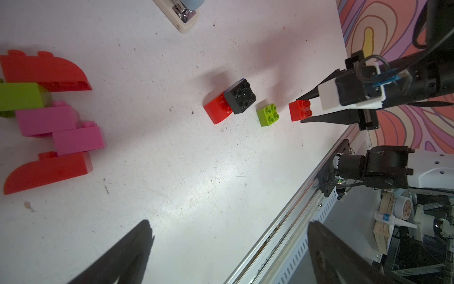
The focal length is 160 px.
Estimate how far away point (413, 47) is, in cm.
45.7
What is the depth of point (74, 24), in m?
0.16
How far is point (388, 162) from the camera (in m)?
0.35
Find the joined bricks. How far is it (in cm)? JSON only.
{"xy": [49, 123], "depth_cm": 12.9}
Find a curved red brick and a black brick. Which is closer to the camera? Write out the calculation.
Curved red brick: at (216, 112), depth ≈ 23.5 cm
Black brick: at (240, 99), depth ≈ 21.3 cm
Comparison: 21.3 < 23.5
Closer to the camera: black brick
